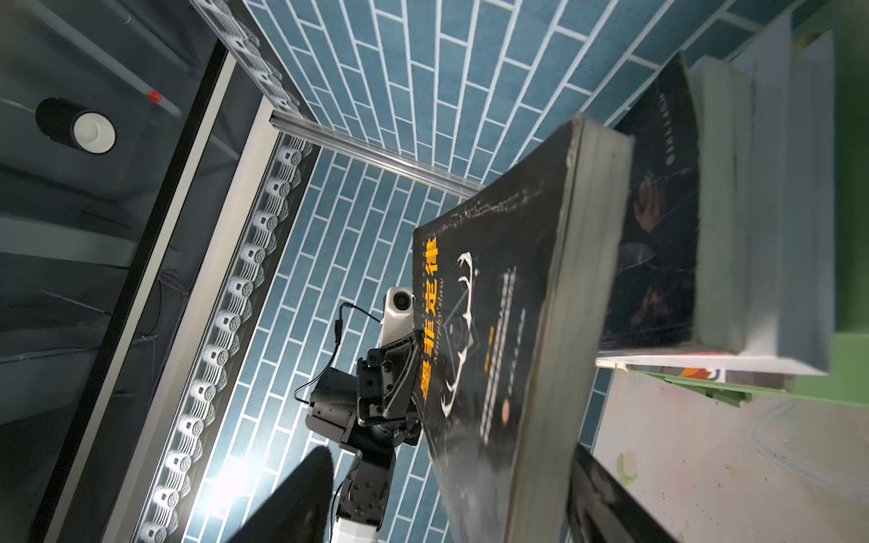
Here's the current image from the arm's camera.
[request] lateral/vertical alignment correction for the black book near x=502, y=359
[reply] 20 millimeters right; 26 millimeters up
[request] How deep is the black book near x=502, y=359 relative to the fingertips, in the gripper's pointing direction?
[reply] ~13 millimeters
